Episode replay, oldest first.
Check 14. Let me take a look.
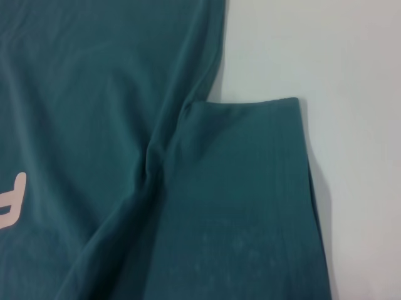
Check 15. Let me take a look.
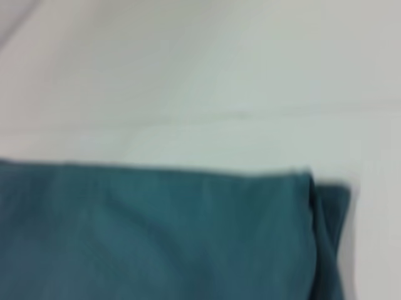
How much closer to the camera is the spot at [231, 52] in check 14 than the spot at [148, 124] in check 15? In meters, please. 0.227 metres
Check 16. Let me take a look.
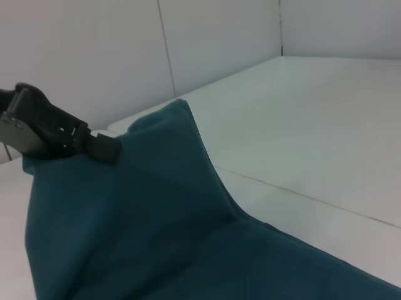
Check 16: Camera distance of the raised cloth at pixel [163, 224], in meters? 0.350 metres
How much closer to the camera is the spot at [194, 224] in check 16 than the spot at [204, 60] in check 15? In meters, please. 0.213 metres
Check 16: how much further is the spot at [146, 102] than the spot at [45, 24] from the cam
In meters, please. 0.175 metres
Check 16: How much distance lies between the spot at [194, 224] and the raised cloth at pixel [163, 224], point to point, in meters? 0.030 metres
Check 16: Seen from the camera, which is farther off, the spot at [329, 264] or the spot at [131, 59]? the spot at [131, 59]
